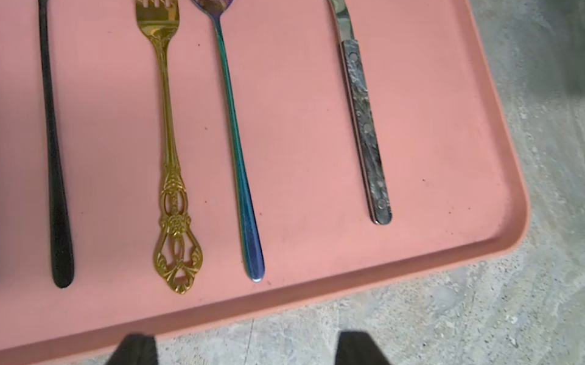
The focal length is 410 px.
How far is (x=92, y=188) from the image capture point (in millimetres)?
217

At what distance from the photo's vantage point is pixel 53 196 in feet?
0.681

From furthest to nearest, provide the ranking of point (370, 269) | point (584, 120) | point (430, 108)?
point (584, 120) > point (430, 108) > point (370, 269)

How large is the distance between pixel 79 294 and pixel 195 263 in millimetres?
60

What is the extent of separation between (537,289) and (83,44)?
0.337 metres

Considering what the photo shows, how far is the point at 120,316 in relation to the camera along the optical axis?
0.709ft

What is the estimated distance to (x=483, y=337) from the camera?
11.62 inches

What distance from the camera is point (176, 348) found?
22.6 cm

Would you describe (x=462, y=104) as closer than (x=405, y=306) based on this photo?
No

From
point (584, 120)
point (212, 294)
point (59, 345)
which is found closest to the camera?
point (59, 345)

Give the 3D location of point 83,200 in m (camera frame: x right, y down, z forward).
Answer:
(-0.114, 0.009, 0.215)

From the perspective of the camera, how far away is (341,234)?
265 mm

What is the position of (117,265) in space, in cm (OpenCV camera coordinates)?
(-9.4, 4.1, 21.8)

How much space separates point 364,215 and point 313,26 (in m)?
0.124

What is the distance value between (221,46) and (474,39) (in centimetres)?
20.0

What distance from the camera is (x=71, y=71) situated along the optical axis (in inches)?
8.62

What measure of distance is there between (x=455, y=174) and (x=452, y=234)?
0.039m

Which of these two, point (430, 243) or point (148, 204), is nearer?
point (148, 204)

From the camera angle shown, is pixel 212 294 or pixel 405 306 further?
pixel 405 306

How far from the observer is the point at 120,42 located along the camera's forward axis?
0.230 m

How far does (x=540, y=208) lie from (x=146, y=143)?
0.936 feet

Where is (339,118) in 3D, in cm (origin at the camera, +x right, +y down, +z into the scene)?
(3.0, -4.1, 27.5)

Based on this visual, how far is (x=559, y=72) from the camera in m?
0.357
